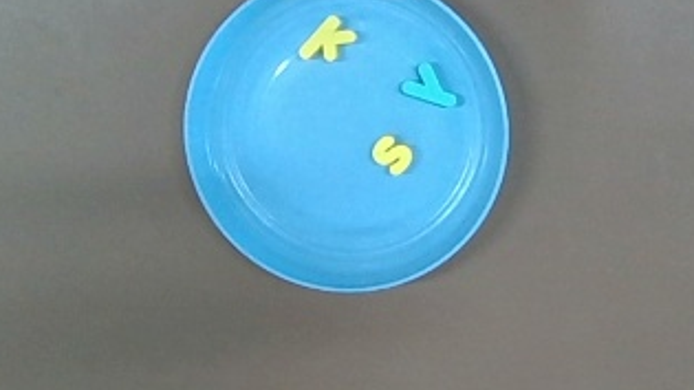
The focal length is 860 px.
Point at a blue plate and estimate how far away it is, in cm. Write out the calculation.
Position in the image: (347, 128)
Opposite edges: (186, 131), (507, 131)
Apparent size = 507 − 186 = 321 px
Physical size ≈ 19.6 cm
Depth = focal length × physical size / apparent size = 860 × 19.6 / 321 = 52.5 cm
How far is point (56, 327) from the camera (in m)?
0.56
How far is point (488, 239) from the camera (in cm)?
54.8
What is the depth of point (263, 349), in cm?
56.1
